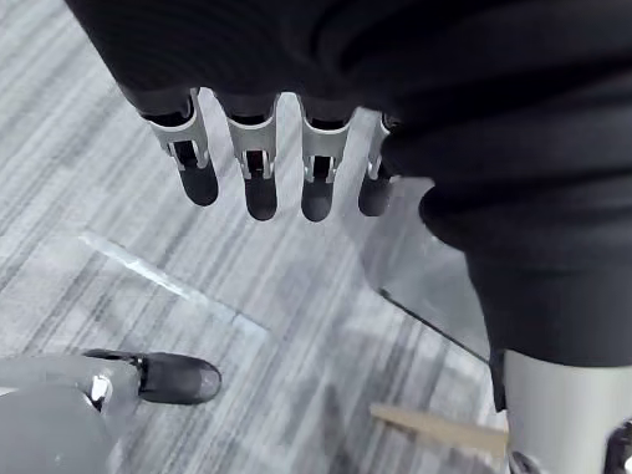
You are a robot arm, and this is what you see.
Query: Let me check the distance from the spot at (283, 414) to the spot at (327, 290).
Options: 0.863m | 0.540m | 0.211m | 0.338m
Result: 0.211m
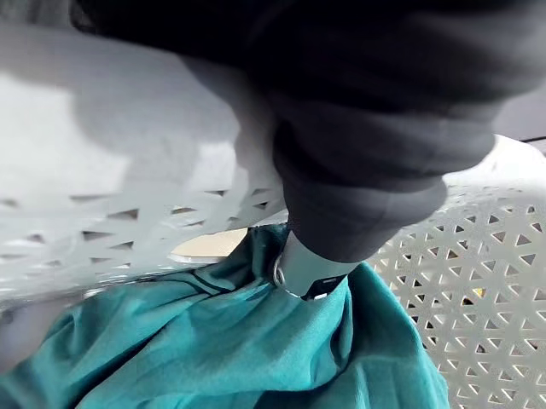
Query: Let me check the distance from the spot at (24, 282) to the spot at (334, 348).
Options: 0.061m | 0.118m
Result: 0.118m
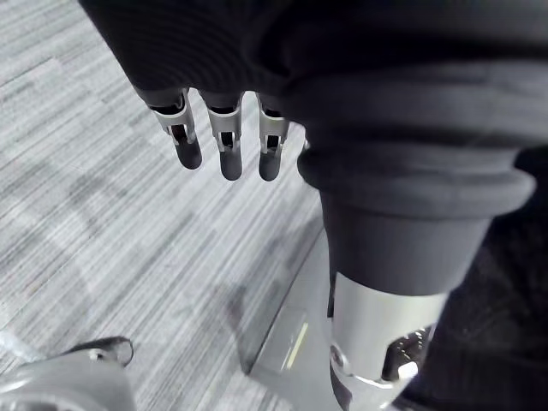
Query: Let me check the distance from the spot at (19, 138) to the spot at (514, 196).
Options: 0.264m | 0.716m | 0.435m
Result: 0.716m
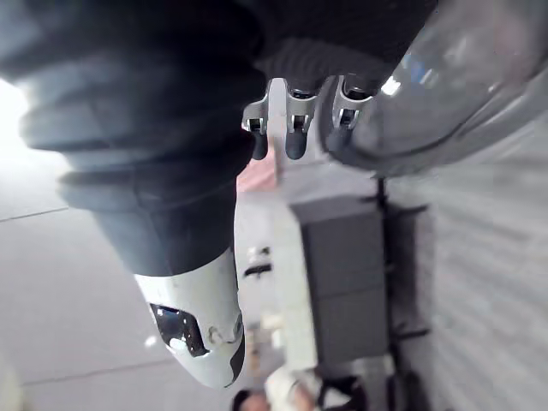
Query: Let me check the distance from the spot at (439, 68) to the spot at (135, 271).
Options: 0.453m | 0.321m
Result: 0.321m
